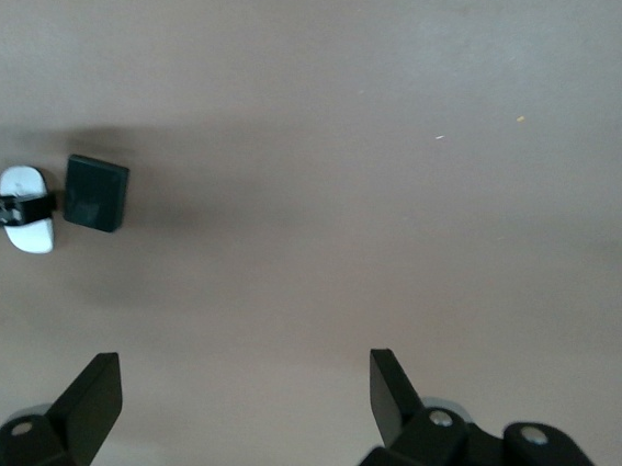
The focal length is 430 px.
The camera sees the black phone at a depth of 50.1 cm.
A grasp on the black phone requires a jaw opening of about 7.1 cm.
